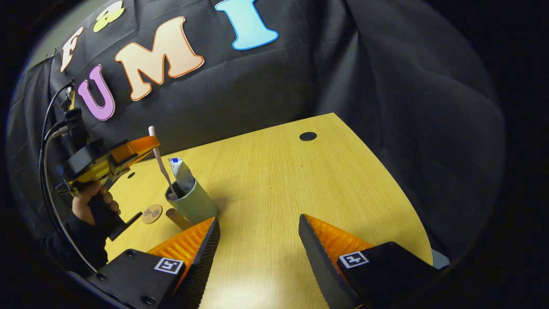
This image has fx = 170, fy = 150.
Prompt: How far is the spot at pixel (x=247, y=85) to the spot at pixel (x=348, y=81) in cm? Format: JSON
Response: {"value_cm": 39}

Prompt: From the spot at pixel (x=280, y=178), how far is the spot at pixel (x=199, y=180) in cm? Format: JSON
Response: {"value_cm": 24}

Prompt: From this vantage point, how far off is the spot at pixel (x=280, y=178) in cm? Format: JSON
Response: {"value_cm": 38}

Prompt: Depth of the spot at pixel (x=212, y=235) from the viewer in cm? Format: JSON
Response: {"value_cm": 11}

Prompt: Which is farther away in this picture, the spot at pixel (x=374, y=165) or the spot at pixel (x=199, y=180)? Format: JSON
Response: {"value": "spot at pixel (x=199, y=180)"}

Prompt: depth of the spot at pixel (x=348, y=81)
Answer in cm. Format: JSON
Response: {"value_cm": 56}

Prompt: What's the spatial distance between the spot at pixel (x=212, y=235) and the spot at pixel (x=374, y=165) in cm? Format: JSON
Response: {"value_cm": 34}

